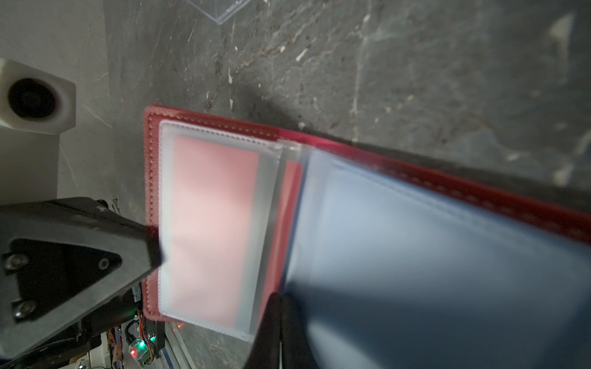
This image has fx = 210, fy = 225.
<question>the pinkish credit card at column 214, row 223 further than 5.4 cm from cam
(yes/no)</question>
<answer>yes</answer>
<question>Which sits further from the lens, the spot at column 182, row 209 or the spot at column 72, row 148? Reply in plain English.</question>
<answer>The spot at column 72, row 148, by depth.</answer>
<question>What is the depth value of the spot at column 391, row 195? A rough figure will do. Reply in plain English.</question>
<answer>Around 6 cm.</answer>
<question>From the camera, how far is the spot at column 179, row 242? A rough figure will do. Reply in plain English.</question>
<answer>Its depth is about 10 cm.</answer>
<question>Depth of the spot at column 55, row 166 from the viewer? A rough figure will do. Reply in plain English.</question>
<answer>Its depth is about 12 cm.</answer>
